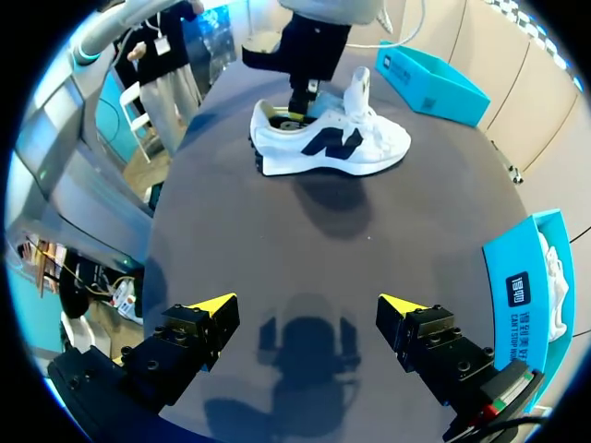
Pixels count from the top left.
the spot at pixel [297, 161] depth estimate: 0.31 m
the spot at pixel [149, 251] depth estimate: 0.27 m
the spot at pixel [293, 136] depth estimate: 0.26 m
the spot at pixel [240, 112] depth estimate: 0.42 m
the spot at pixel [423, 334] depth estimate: 0.06 m
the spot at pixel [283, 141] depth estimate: 0.27 m
